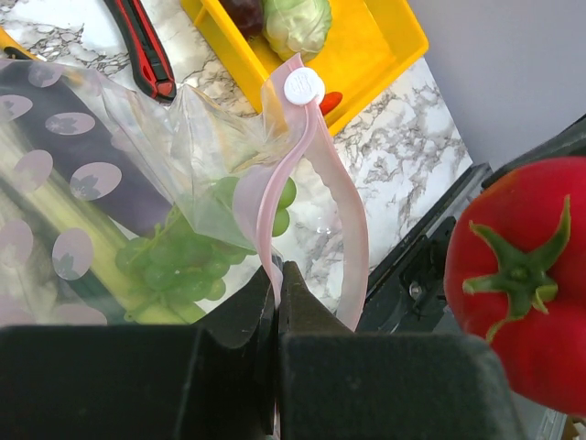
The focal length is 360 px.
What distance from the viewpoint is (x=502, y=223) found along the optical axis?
0.114 meters

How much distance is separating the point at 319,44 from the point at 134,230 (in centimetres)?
35.1

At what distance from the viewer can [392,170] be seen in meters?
0.601

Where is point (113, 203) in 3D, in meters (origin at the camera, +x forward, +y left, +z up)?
(0.218, 0.112, 0.013)

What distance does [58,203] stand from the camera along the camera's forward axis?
0.726ft

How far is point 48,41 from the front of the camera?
0.334 m

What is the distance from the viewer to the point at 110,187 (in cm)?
22.0

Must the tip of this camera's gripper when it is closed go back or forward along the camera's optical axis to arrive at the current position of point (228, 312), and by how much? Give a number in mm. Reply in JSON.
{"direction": "back", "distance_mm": 61}

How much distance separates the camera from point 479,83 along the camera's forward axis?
2.343ft

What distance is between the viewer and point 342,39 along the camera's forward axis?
1.904 ft

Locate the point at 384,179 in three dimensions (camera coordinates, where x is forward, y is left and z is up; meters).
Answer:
(0.586, -0.145, 0.074)

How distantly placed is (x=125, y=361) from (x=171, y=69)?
1.420 feet

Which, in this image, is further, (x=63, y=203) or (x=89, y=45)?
(x=89, y=45)

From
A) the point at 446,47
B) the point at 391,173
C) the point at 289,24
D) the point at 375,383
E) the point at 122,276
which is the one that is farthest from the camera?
the point at 446,47

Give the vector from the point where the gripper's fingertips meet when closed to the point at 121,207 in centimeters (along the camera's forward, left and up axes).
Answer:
(6.9, 10.0, 2.9)

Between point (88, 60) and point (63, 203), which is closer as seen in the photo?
point (63, 203)

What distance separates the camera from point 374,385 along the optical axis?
0.098 feet

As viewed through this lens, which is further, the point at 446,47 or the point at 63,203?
the point at 446,47

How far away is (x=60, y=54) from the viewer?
0.338 m

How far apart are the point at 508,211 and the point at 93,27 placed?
0.415m

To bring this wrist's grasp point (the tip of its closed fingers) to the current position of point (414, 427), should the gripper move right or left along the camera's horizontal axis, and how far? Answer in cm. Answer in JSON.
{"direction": "right", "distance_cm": 1.6}

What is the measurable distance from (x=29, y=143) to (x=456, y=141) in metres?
0.732

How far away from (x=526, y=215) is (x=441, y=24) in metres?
0.745

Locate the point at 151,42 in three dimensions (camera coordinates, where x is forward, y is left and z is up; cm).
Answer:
(37.5, 15.2, 19.2)

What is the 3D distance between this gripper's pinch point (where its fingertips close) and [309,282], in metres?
0.319

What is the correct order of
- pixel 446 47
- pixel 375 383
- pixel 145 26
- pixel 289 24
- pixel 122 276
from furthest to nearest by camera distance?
1. pixel 446 47
2. pixel 289 24
3. pixel 145 26
4. pixel 122 276
5. pixel 375 383
